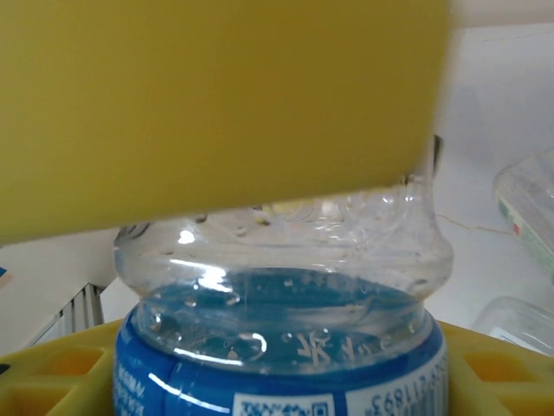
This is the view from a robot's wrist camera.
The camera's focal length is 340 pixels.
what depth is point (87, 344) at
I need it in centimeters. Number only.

7.1

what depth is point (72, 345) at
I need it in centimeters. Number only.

7.1

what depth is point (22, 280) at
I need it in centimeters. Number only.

60.7

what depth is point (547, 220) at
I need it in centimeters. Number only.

22.6

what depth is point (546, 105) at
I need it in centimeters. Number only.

34.2

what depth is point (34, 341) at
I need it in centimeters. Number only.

64.8

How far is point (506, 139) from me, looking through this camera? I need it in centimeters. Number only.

34.5

